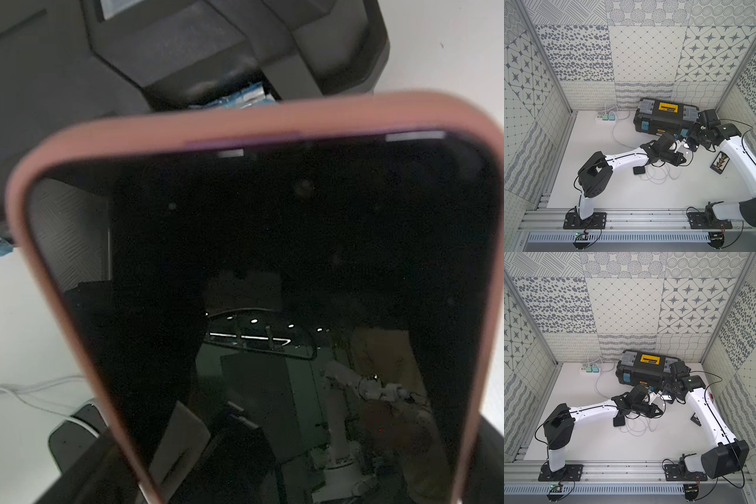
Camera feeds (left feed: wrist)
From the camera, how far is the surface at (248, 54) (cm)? Roughly 16.9 cm.
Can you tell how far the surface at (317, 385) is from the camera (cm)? Roughly 9.7 cm.
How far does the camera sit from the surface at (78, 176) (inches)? Roughly 2.6 in.
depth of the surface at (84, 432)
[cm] Roughly 41.3 cm.
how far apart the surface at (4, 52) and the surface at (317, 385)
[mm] Roughly 199 mm.
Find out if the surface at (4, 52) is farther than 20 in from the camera Nope.
